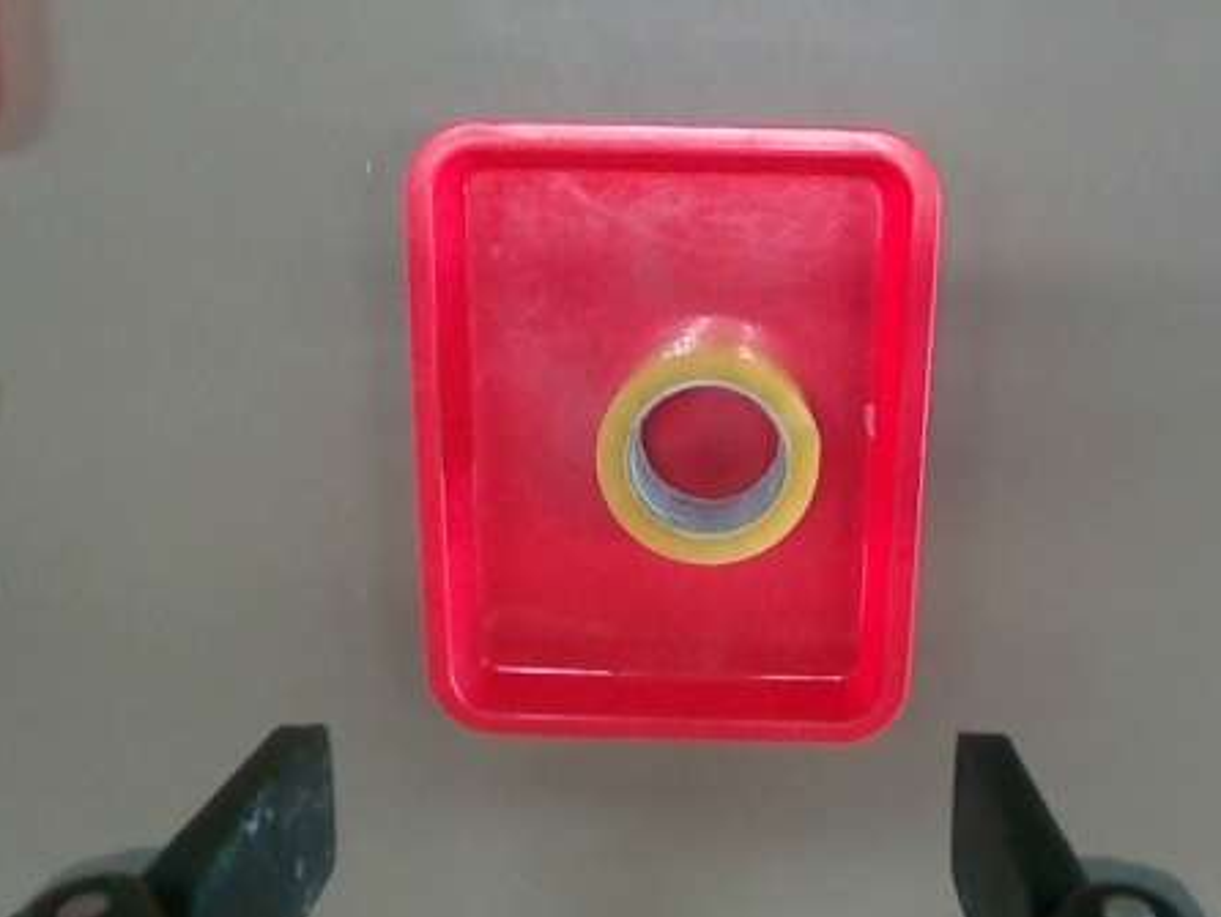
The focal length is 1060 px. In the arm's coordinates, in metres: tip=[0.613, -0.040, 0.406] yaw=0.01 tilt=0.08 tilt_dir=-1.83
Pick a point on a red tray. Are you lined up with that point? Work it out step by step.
Red tray: at (573, 253)
Going straight down, the gripper lands at: (712, 338)
Error right in the image ≈ -0.073 m
Error up in the image ≈ 0.045 m
Image right, in the arm's axes = (cos(yaw), sin(yaw)) = (cos(0.01), sin(0.01)) = (1.000, 0.010)
Image up, in the arm's axes = (-sin(yaw), cos(yaw)) = (-0.010, 1.000)
Move = error right · image right + error up · image up = -0.073 · (1.000, 0.010) + 0.045 · (-0.010, 1.000) = (-0.073, 0.044) m
New position = tip + move = (0.613, -0.040) + (-0.073, 0.044) = (0.540, 0.004) m
Length of the move = √((-0.073)² + 0.044²) = 0.085 m
Lined up (within 0.02 m)? 0.085 ≥ 0.02, so no
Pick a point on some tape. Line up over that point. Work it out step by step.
Tape: at (683, 526)
Going straight down, the gripper lands at: (712, 338)
Error right in the image ≈ -0.016 m
Error up in the image ≈ -0.094 m
Image right, in the arm's axes = (cos(yaw), sin(yaw)) = (cos(0.01), sin(0.01)) = (1.000, 0.010)
Image up, in the arm's axes = (-sin(yaw), cos(yaw)) = (-0.010, 1.000)
Move = error right · image right + error up · image up = -0.016 · (1.000, 0.010) + (-0.094) · (-0.010, 1.000) = (-0.015, -0.094) m
New position = tip + move = (0.613, -0.040) + (-0.015, -0.094) = (0.598, -0.134) m
Length of the move = √((-0.015)² + (-0.094)²) = 0.095 m
Lined up before the move (within 0.02 m)? 0.095 ≥ 0.02, so no
